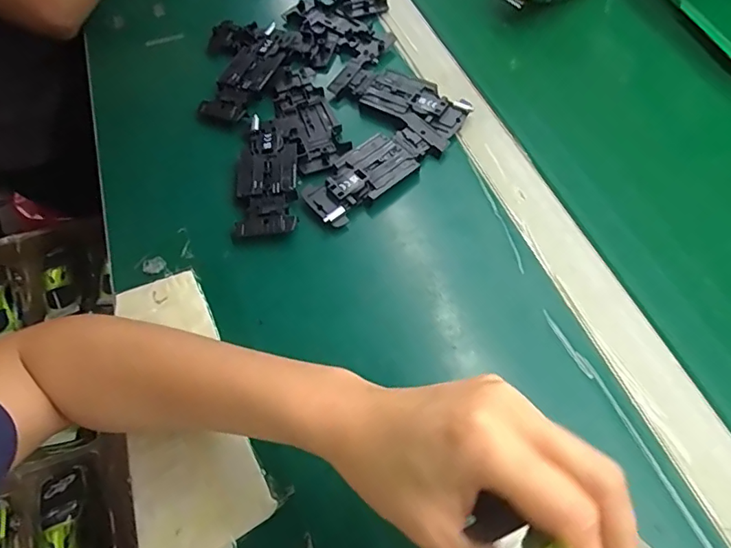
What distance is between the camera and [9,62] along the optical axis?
0.574 metres

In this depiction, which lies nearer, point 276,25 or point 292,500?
point 292,500

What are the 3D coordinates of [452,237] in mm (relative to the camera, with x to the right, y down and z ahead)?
(64, -27, 388)

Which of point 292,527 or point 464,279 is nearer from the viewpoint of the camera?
point 292,527

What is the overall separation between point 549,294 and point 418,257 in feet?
0.308

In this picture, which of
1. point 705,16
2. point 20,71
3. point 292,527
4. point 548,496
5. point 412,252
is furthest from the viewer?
point 20,71

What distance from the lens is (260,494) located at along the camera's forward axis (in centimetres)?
29.4

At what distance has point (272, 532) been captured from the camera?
28.5 centimetres

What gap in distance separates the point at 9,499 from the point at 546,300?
0.563 m

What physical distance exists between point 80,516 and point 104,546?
1.81 inches

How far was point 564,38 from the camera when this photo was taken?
592mm

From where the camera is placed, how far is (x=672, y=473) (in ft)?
0.979

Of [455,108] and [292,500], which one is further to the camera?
[455,108]

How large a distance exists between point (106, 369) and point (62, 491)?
13.32 inches

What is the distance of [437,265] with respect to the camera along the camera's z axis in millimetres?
377

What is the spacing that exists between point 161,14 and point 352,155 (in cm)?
31.2

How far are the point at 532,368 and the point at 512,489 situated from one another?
175 millimetres

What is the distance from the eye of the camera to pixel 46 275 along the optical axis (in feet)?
2.024

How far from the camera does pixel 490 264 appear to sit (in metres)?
0.376

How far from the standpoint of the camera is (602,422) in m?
0.314

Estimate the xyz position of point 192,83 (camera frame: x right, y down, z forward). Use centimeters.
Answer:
(-17.2, -18.9, 50.9)

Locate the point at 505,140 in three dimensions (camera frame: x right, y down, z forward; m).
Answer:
(0.117, -0.111, 0.437)

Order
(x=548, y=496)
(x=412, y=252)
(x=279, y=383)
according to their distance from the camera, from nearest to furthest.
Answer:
(x=548, y=496)
(x=279, y=383)
(x=412, y=252)
